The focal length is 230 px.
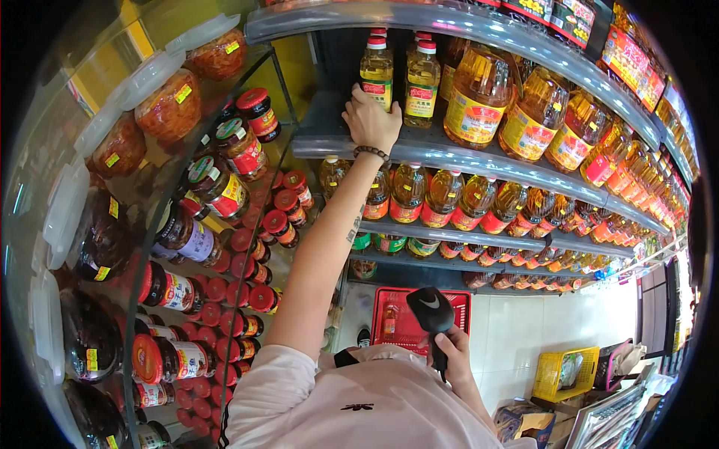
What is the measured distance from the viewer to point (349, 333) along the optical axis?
1.546m

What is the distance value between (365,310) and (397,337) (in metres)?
0.487

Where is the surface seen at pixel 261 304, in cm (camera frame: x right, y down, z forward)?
(-22.3, 16.7, 49.1)

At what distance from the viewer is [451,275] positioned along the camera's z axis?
151.6cm

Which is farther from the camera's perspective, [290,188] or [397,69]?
[290,188]

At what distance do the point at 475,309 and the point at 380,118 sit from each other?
1.885 m

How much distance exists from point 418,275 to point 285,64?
58.96 inches

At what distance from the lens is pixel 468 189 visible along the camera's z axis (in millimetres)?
626

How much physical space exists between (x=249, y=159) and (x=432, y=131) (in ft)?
1.246

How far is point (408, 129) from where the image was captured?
0.455 meters

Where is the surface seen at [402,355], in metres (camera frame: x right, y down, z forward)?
(0.123, 0.330, 0.550)

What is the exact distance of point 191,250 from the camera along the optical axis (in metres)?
0.274

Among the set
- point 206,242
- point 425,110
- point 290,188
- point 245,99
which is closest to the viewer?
point 206,242

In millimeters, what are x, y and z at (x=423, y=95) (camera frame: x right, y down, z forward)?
(132, -268, 376)

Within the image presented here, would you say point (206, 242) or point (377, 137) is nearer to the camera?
point (206, 242)

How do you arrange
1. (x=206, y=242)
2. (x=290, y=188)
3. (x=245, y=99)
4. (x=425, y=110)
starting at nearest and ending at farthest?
(x=206, y=242), (x=245, y=99), (x=425, y=110), (x=290, y=188)

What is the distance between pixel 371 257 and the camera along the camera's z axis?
1.234 metres

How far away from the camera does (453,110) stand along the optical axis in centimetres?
37.8

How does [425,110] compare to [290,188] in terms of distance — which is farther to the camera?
[290,188]

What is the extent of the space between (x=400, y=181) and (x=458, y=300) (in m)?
0.802

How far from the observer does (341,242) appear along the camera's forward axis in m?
0.366

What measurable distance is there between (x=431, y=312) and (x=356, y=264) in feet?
3.384

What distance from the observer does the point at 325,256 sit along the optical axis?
34.3 cm
